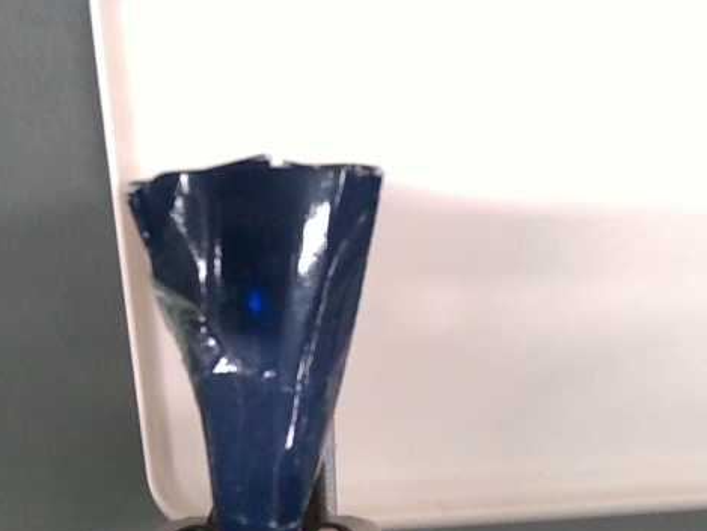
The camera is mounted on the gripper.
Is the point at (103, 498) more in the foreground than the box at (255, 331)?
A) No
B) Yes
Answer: A
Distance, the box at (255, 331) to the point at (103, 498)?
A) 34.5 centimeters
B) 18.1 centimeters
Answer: B
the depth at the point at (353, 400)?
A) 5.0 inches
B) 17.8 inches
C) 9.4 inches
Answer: C
